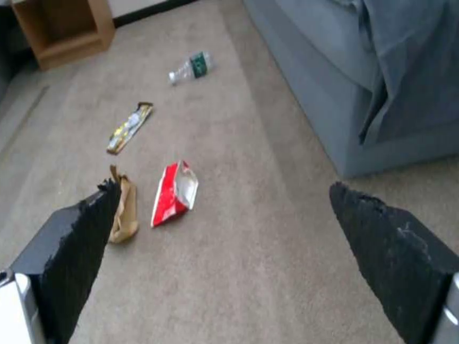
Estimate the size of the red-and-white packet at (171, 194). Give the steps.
Physical span ≈ 9.7 cm
Edge pixels: (157, 191), (194, 200)
Apparent span = √((194 - 157)² + (200 - 191)²) = 38 px
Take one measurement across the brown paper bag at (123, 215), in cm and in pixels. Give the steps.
Physical span ≈ 15.0 cm
Edge pixels: (123, 240), (124, 175)
Apparent span = √((124 - 123)² + (240 - 175)²) = 65 px
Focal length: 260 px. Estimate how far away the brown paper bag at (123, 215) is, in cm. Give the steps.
Depth = focal length × physical span / apparent span = 260 × 15.0 / 65 = 60.0 cm
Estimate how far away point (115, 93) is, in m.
1.09
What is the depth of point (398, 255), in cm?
8.2
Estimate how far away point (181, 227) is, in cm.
58.5
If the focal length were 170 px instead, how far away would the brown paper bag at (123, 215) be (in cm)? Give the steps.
Depth = focal length × physical span / apparent span = 170 × 15.0 / 65 = 39.2 cm
